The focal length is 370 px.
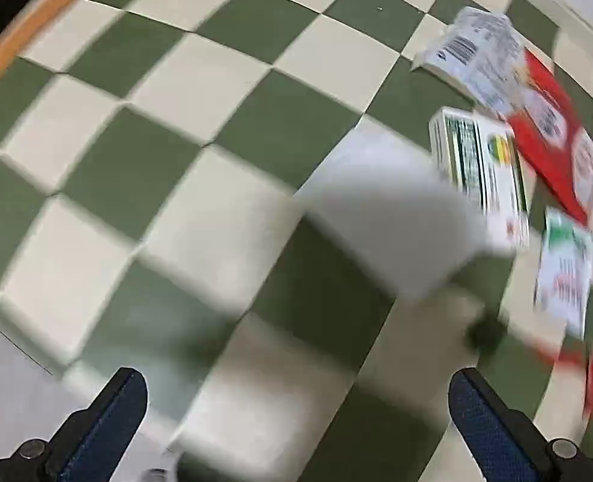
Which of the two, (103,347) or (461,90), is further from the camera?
(461,90)

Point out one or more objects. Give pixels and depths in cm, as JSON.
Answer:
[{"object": "red packet", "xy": [554, 137], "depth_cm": 27.9}, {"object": "white carton", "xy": [480, 168], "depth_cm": 24.9}, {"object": "white tissue", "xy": [389, 215], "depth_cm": 22.9}]

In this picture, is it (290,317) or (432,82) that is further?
(432,82)

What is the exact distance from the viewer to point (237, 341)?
19.6 cm

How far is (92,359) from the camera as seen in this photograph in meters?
0.18

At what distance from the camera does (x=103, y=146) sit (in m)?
0.21

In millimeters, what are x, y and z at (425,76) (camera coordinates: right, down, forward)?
(105, -137, 268)

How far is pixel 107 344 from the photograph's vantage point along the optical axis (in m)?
0.18

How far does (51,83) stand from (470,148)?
32.8 cm

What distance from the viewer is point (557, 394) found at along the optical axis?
0.713ft

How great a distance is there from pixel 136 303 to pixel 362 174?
16.0cm

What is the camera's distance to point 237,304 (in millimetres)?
201

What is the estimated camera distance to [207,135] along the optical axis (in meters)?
0.23

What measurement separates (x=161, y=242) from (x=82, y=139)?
0.10 m

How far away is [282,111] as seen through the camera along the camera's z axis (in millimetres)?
237

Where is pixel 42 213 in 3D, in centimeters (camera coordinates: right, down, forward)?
(-16.3, -2.0, 19.5)

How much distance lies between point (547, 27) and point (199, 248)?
484 millimetres

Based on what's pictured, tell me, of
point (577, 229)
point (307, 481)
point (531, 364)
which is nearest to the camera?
point (307, 481)
